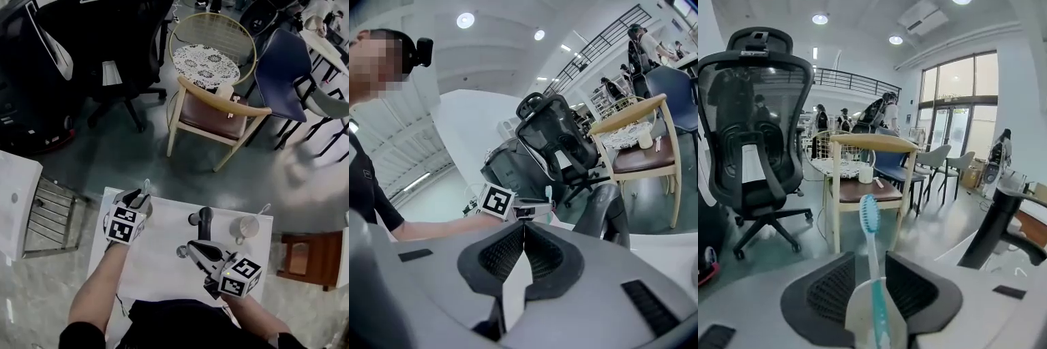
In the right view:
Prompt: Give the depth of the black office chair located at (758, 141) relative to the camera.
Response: 41.0 cm.

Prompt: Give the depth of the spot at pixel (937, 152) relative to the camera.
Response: 125.5 cm.

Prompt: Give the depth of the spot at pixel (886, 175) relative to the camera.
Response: 108.7 cm.

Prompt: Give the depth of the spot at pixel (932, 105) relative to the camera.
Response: 462.1 cm.

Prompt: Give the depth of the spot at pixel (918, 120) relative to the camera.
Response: 537.9 cm.

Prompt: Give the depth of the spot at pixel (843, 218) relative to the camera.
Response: 107.2 cm.

